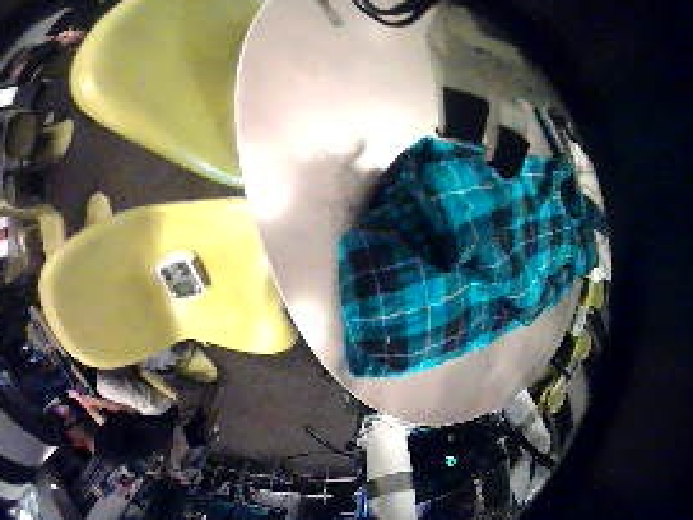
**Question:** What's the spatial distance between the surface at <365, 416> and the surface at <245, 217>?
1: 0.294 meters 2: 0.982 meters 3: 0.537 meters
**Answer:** 3

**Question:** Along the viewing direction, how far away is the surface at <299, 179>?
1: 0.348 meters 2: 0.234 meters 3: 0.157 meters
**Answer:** 3

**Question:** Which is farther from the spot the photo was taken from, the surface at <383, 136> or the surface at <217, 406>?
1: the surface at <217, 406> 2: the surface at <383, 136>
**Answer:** 1

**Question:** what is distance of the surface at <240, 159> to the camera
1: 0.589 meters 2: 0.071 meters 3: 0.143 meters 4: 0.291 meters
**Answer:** 3

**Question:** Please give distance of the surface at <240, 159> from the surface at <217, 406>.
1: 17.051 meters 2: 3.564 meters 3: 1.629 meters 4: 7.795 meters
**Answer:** 3

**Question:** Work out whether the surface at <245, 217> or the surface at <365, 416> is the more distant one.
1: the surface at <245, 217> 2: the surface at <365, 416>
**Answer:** 1

